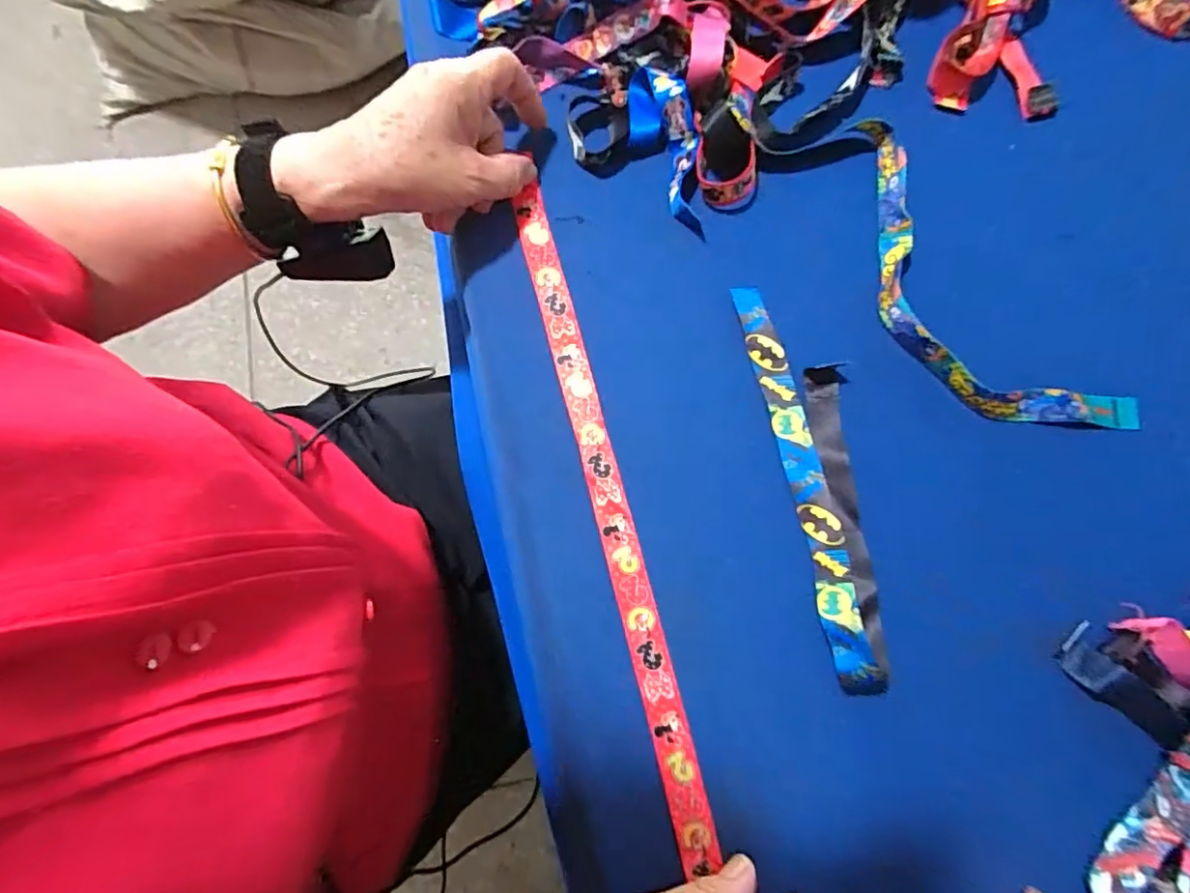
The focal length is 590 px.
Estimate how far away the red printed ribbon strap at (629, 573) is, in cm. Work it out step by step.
Edges: (526, 188), (706, 873)
True size ≈ 41.6 cm
Size in the image = sqrt((706 - 526)^2 + (873 - 188)^2) = 708 px
Distance = focal length * true size / size in the image = 590 * 41.6 / 708 = 34.7 cm
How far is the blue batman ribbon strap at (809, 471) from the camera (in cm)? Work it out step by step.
Edges: (758, 291), (868, 694)
True size ≈ 23.5 cm
Size in the image = sqrt((868 - 758)^2 + (694 - 291)^2) = 418 px
Distance = focal length * true size / size in the image = 590 * 23.5 / 418 = 33.2 cm
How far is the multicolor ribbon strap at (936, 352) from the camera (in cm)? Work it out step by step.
Edges: (857, 123), (1131, 430)
True size ≈ 24.8 cm
Size in the image = sqrt((1131 - 857)^2 + (430 - 123)^2) = 411 px
Distance = focal length * true size / size in the image = 590 * 24.8 / 411 = 35.6 cm
